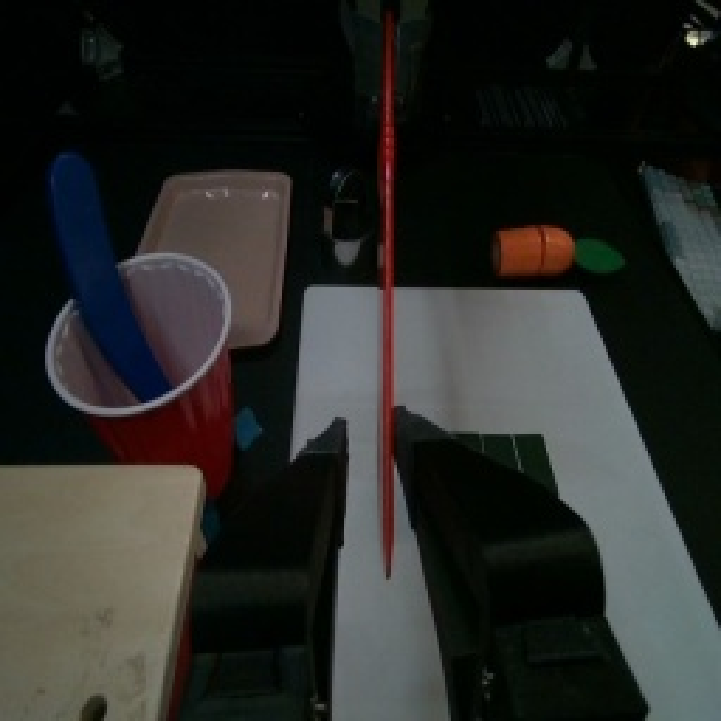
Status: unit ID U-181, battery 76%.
Tell me how far into the scene point (x=604, y=649) sits, measured from the camera. (in centimetres) Round it. Format: JSON Answer: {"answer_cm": 7}
I need to know: is the orange toy at (x=530, y=252) over 20 centimetres from the camera? Format: JSON Answer: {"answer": true}
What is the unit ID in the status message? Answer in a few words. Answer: U-181
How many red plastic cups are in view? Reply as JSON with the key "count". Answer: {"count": 1}
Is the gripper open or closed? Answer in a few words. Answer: It's open.
So how far away from us is point (x=401, y=446) in this picture? (in centimetres) Round it. Format: JSON Answer: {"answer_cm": 13}
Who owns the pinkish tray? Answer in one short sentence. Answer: The photo can't show who owns the tray.
is the camera less than 23 centimetres away from point (x=463, y=463)
Format: JSON Answer: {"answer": true}
